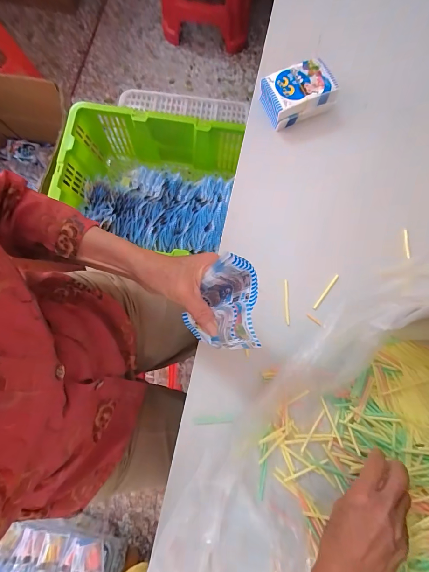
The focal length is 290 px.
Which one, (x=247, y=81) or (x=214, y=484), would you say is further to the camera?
(x=247, y=81)

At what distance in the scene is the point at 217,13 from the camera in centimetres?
103.5

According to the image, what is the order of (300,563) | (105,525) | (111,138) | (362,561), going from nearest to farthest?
(362,561) < (300,563) < (111,138) < (105,525)

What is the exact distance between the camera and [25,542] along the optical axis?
34.06 inches

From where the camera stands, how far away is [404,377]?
0.38 meters

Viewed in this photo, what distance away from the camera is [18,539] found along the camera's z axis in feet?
2.85

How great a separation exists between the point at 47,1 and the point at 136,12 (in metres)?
0.36

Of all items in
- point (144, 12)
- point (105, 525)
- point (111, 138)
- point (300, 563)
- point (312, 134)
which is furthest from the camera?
point (144, 12)

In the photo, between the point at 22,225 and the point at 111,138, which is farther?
the point at 111,138

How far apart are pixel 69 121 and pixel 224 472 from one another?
752mm

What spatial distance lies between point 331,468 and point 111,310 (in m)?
0.38

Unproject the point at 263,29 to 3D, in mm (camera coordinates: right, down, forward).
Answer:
(198, -1044, 1117)

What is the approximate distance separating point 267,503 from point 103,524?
88.6 cm

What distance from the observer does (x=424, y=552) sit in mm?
371

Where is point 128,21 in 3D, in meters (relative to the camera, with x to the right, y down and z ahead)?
(-0.366, -1.125, 1.179)

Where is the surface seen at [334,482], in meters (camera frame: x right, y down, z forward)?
(0.157, 0.255, 0.390)

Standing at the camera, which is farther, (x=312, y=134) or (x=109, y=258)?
(x=312, y=134)

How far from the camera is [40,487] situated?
33.5 cm

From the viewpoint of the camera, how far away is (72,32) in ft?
3.93

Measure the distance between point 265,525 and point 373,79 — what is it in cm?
152.0

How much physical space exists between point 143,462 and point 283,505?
0.793 feet

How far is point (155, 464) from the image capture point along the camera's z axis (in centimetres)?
51.0

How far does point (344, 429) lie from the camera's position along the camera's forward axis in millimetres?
402
